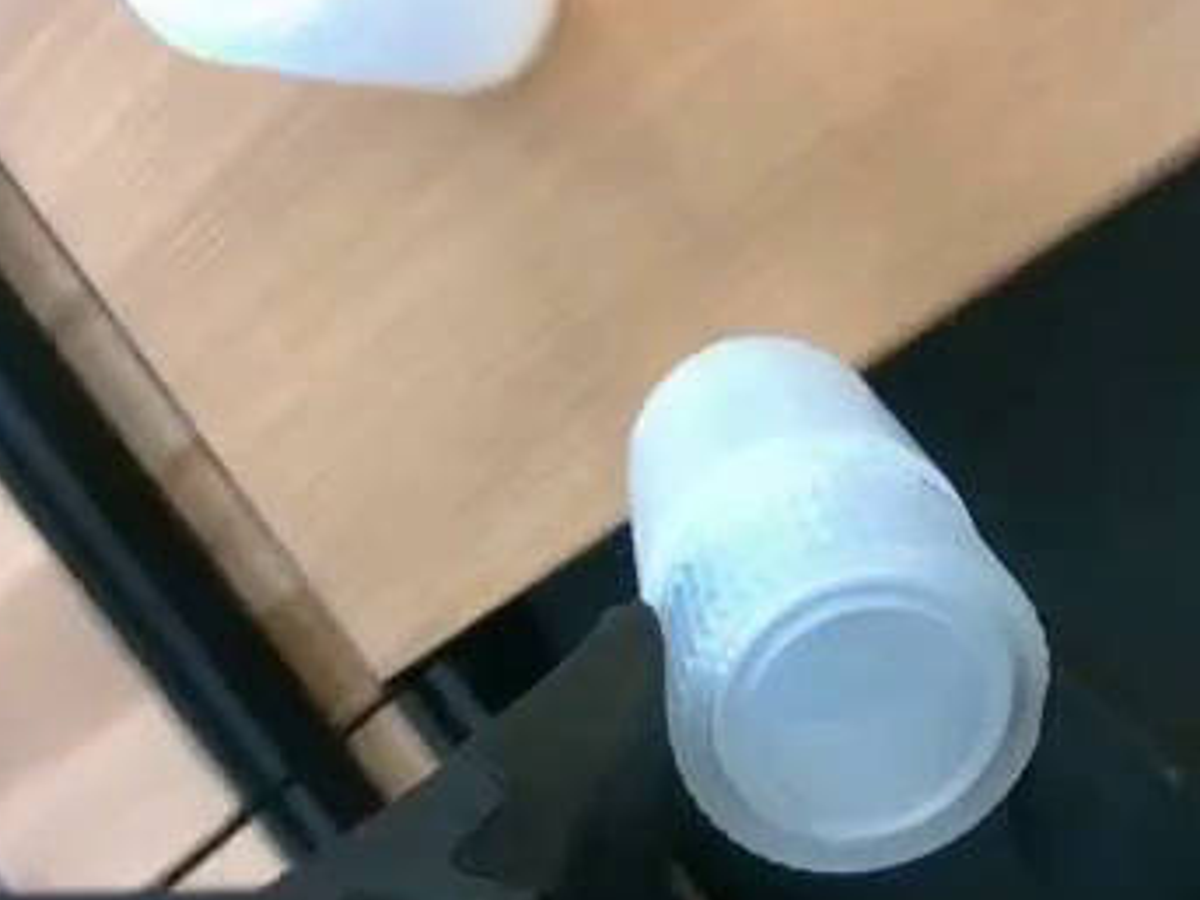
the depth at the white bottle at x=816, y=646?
I'd say 8.6 centimeters.
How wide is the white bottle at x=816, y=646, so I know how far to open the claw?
I'd estimate 2.8 centimeters.
